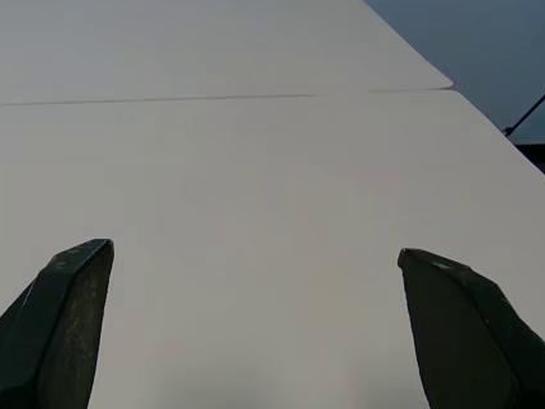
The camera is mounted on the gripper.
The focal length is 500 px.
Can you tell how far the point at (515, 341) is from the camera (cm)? 8.9 cm
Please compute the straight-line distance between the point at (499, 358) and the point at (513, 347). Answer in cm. 0.3 cm
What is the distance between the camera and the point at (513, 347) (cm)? 8.8 cm
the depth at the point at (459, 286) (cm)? 10.3 cm
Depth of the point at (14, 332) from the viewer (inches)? 2.8 in
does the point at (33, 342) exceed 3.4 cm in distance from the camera yep
